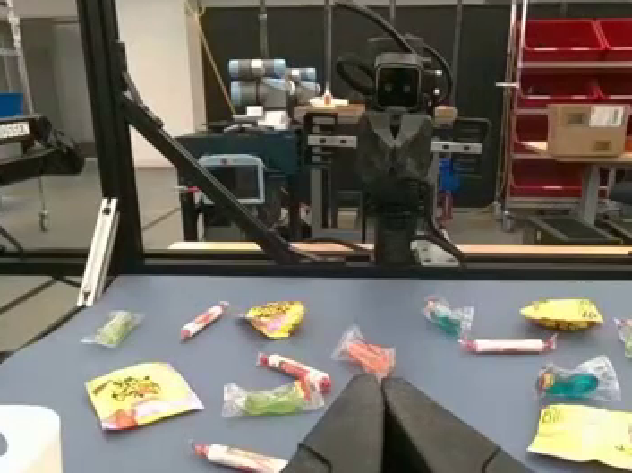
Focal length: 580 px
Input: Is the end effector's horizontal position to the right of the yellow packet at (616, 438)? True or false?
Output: False
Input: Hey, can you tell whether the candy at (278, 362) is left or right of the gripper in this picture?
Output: left
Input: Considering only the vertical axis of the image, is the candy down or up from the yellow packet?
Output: up
